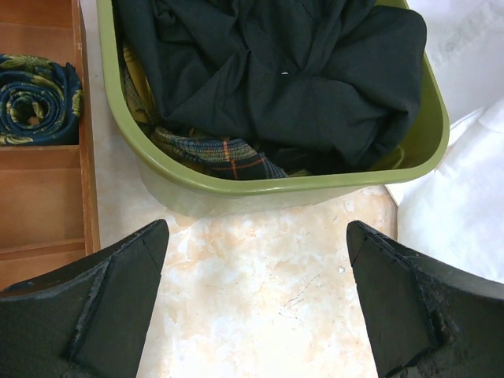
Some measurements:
- How far to go forward till I'm level with the cloth @ (41, 90)?
- 16.5 cm
- Does the hand's line of travel pass the container @ (200, 189) at a distance of 1.8 cm or less?
- No
- Which way is the cloth @ (41, 90) from the gripper, left or right?
- Left
- How far does the camera sit from the container @ (200, 189)?
- 17.4 cm
